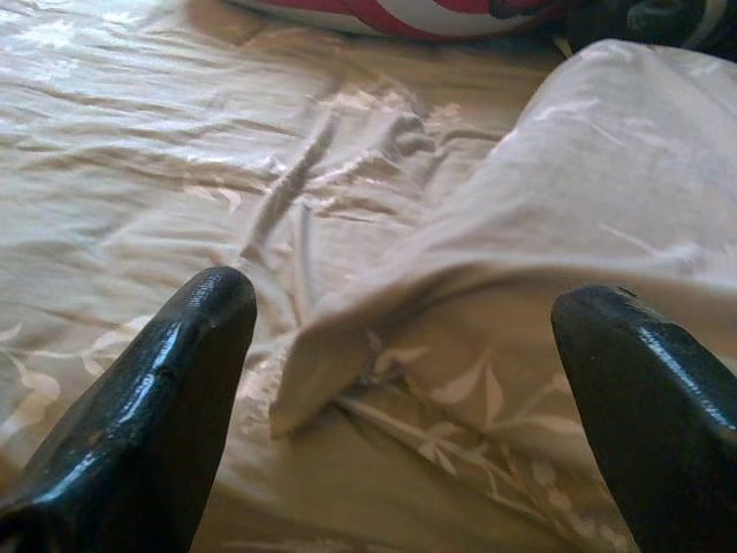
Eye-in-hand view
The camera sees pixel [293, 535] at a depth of 320mm.
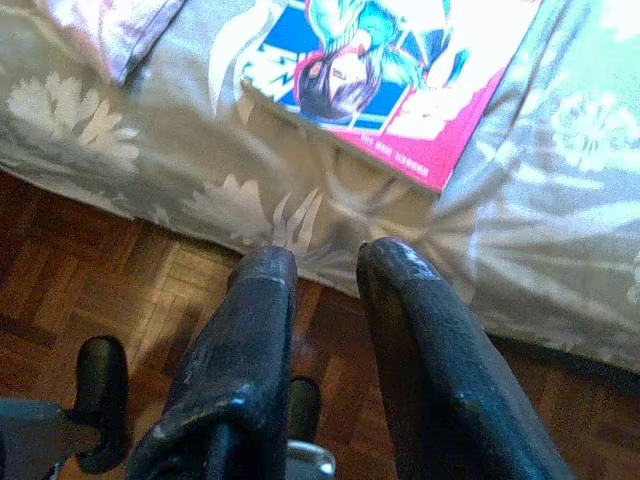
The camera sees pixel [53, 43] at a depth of 283mm.
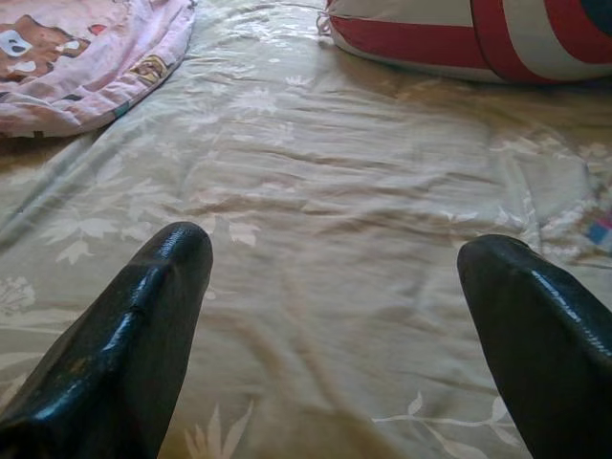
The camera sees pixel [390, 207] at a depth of 464mm.
